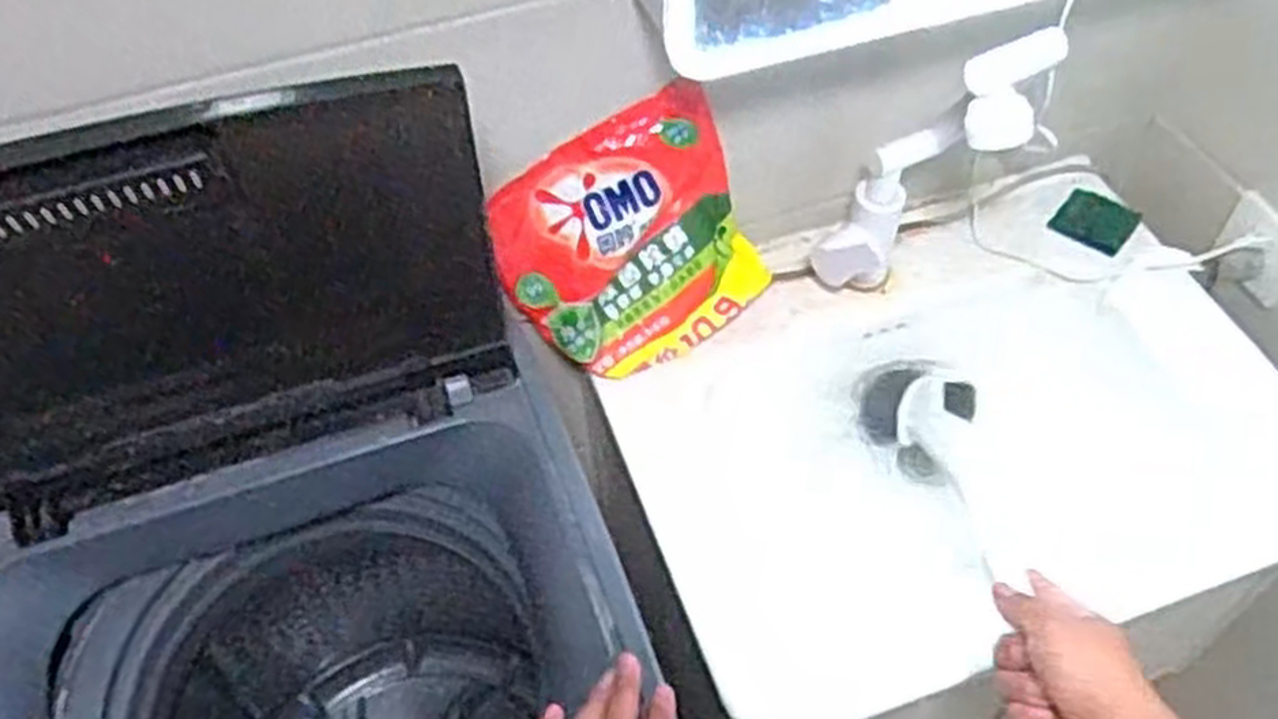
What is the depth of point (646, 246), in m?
0.886
